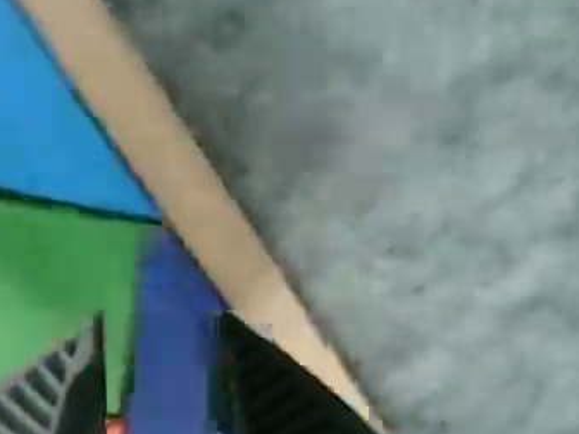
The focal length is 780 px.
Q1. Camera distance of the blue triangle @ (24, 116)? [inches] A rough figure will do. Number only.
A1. 5

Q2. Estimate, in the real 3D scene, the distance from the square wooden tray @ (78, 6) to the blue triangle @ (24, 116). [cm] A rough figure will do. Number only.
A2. 2

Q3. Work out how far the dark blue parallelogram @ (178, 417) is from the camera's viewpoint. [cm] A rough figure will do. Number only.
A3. 14

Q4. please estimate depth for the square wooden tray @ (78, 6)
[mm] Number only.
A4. 114

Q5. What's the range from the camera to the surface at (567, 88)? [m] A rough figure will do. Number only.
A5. 0.13

